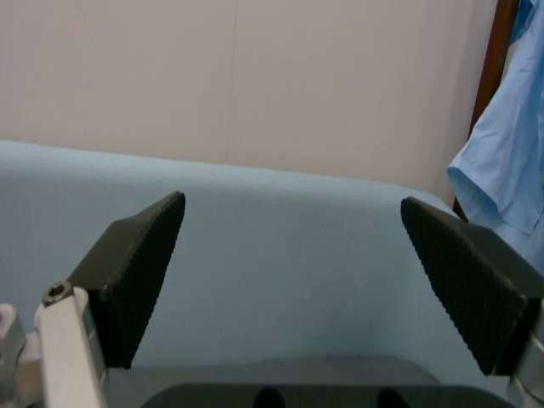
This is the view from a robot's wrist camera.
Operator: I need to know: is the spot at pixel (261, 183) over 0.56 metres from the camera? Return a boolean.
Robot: False
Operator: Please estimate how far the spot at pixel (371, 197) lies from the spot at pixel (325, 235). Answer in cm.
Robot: About 7.5 centimetres
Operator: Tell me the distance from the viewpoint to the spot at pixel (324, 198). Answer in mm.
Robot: About 358 millimetres
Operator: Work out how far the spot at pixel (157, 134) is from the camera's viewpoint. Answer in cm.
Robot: About 63.5 centimetres
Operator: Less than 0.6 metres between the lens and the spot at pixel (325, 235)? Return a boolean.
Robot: True
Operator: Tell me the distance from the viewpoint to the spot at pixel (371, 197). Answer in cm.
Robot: About 37.4 centimetres
